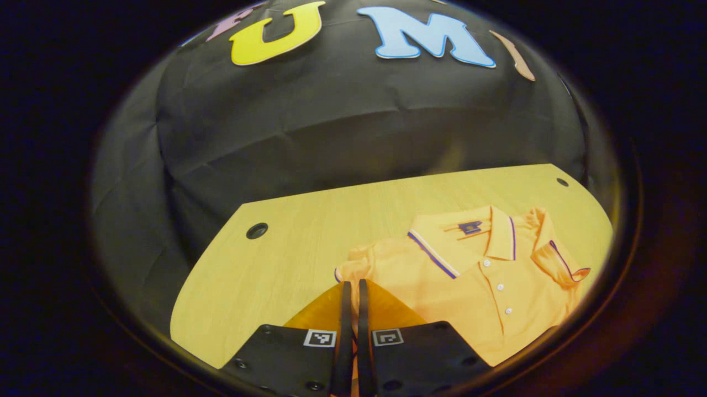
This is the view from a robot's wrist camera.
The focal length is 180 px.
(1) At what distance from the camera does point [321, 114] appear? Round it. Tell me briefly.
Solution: 40 centimetres.
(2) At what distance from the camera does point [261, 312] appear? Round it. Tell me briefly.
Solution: 18 centimetres.
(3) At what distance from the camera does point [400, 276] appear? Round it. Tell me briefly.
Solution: 19 centimetres.
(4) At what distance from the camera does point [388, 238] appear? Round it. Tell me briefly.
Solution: 27 centimetres.
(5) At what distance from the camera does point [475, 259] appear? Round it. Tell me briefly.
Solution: 18 centimetres.
